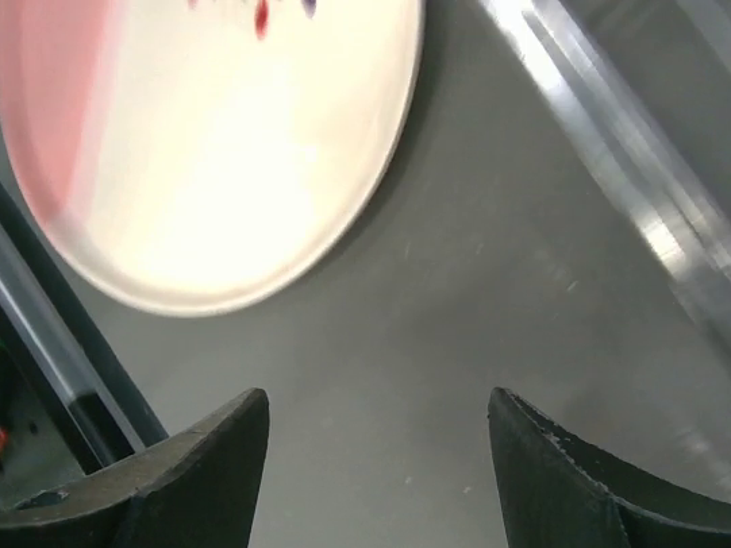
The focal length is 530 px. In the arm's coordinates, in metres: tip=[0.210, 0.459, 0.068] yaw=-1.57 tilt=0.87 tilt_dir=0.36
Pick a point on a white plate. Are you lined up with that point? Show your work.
White plate: pixel (200, 142)
Spot straight below the gripper: (434, 373)
Error right in the picture ≈ -0.099 m
Error up in the picture ≈ 0.091 m
Picture right, in the arm's axes = (cos(yaw), sin(yaw)) = (cos(-1.57), sin(-1.57)) = (0.001, -1.000)
Picture up, in the arm's axes = (-sin(yaw), cos(yaw)) = (1.000, 0.001)
Move = error right * picture right + error up * picture up = -0.099 * (0.001, -1.000) + 0.091 * (1.000, 0.001) = (0.091, 0.099) m
Target = tip + move = (0.210, 0.459) + (0.091, 0.099) = (0.301, 0.558) m
Length of the move = sqrt(0.091^2 + 0.099^2) = 0.134 m
Lined up (within 0.02 m)? 0.134 >= 0.02, so no
